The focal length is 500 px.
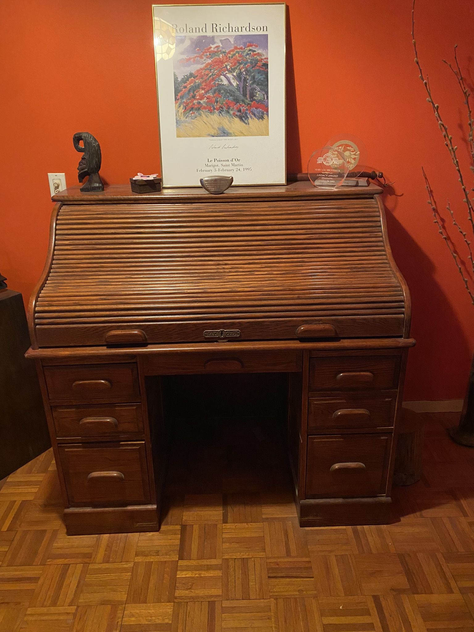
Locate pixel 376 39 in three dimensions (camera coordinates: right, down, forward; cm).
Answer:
(59, -116, 210)

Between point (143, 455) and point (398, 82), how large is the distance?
189 centimetres

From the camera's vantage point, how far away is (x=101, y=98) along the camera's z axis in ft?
7.01

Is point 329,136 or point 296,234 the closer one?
point 296,234

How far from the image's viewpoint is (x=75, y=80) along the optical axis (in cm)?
211

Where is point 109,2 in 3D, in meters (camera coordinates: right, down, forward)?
(-0.52, -1.26, 2.01)

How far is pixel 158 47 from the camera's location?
2023mm

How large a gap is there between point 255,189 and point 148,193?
438 millimetres

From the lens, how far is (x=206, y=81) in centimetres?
207

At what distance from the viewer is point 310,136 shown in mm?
2221

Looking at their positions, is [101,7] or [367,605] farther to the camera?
[101,7]

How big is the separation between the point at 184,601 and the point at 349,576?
60 cm

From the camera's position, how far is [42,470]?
2367mm

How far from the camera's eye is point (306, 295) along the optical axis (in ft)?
5.65

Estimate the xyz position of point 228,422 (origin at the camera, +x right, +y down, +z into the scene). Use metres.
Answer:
(-0.05, 0.57, 2.67)

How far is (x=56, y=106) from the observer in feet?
7.04

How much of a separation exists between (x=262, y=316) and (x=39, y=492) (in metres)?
1.36

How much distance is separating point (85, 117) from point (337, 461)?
1.78 m

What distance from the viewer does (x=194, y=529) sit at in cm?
201

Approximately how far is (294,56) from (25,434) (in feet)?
6.90
